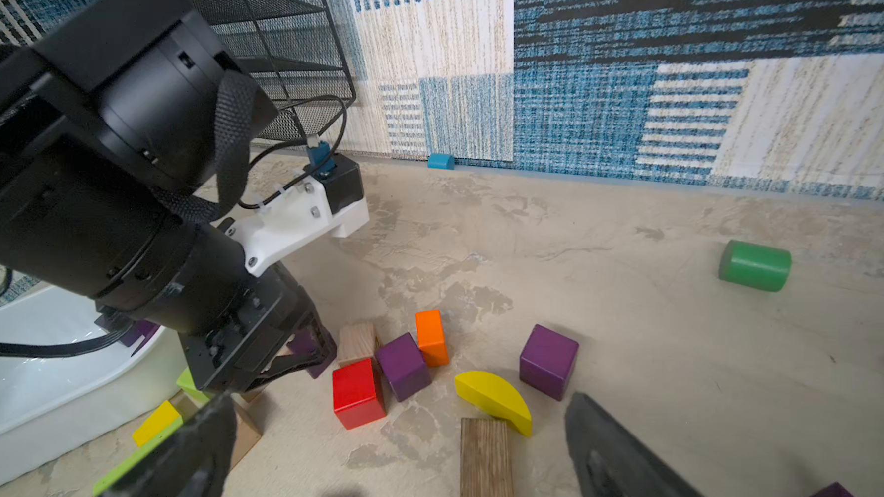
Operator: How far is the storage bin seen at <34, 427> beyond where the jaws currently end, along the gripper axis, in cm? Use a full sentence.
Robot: The forward offset of the storage bin seen at <34, 427> from the gripper's fingertips along the gripper's axis is 9.3 cm.
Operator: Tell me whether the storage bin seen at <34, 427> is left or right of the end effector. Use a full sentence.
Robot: The storage bin seen at <34, 427> lies to the gripper's left.
